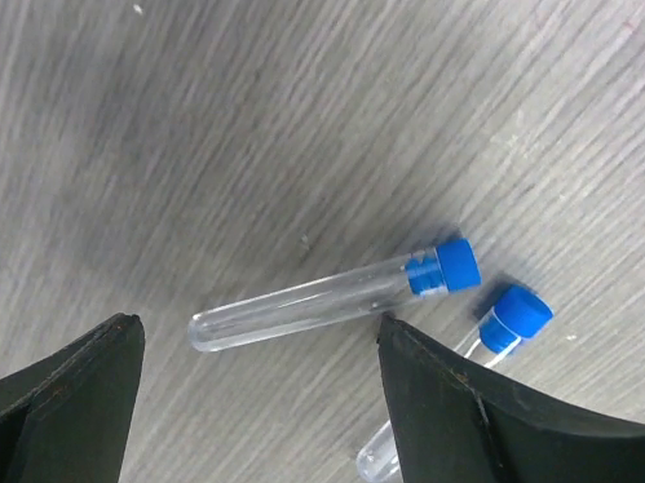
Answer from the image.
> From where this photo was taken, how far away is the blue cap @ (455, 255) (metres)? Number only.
0.131
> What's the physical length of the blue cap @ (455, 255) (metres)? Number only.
0.013
